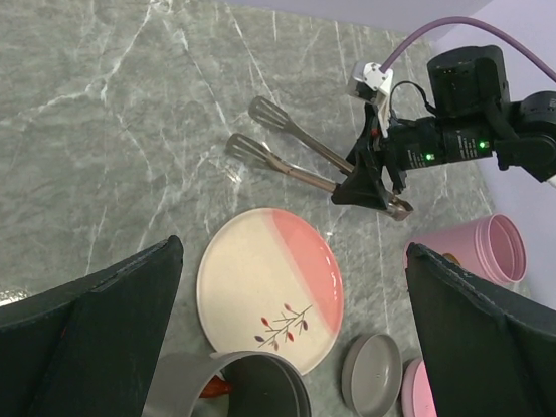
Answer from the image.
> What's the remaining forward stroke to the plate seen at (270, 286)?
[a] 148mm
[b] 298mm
a
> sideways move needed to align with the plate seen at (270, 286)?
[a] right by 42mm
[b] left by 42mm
b
